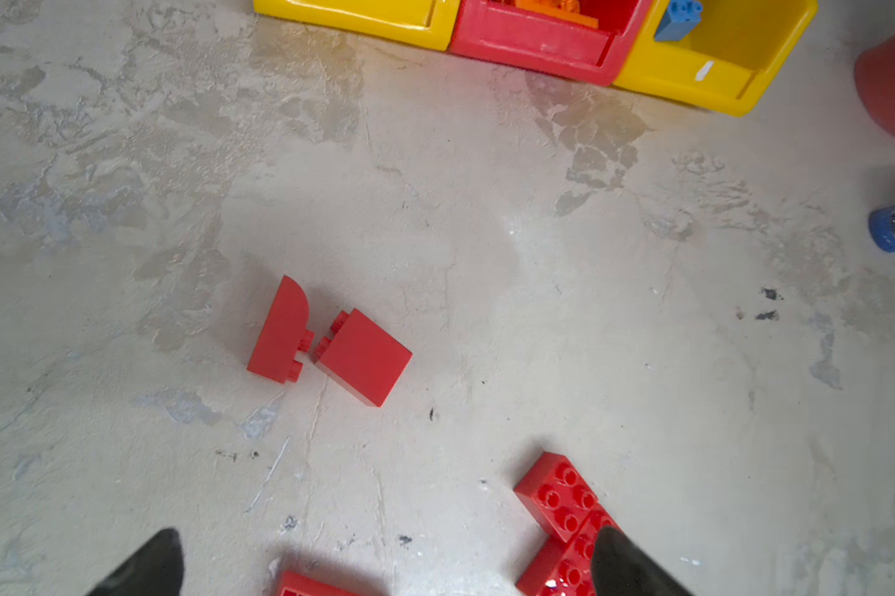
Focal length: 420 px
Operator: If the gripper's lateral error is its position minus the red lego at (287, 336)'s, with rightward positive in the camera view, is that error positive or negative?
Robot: positive
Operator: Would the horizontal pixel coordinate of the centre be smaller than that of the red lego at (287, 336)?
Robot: no
